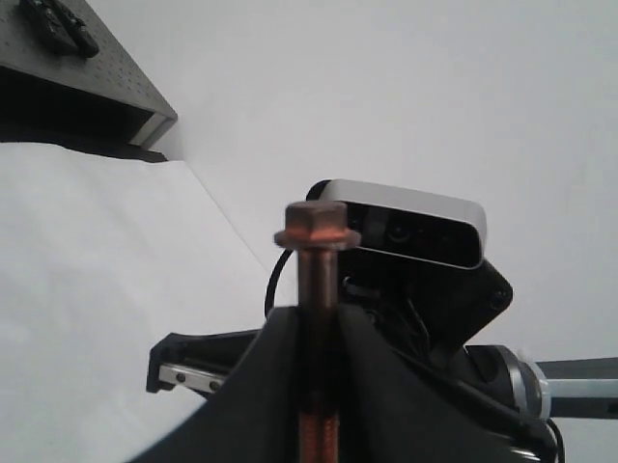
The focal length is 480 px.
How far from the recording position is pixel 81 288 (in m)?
0.443

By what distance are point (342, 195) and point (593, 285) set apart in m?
0.615

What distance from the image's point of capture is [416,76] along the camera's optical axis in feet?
2.365

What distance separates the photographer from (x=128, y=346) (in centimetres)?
43.9

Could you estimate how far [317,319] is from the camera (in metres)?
0.106

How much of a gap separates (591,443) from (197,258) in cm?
59.8

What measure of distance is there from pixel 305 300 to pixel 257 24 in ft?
2.496

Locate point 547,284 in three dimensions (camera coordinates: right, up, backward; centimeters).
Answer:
(33.7, -10.4, -68.4)

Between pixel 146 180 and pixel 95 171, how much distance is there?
3.78 inches

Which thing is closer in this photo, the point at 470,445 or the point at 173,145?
the point at 470,445

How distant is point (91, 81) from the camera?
2.108ft

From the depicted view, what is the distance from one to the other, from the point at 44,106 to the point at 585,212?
720 millimetres

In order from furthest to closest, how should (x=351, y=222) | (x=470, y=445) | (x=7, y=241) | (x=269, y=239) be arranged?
1. (x=269, y=239)
2. (x=7, y=241)
3. (x=351, y=222)
4. (x=470, y=445)

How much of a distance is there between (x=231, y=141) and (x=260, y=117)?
0.066 meters

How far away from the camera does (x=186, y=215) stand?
71.8cm

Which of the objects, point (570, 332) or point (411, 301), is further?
point (570, 332)

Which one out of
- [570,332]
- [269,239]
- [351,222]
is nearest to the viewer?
[351,222]

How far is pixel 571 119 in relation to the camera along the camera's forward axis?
0.665 m

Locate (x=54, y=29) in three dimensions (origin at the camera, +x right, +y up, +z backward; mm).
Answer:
(-320, 229, -604)

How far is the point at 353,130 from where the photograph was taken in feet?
2.467

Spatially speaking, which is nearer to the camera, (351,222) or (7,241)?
(351,222)

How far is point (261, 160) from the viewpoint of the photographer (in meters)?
0.800

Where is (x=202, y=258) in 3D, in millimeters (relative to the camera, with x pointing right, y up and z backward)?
(-149, -66, -663)
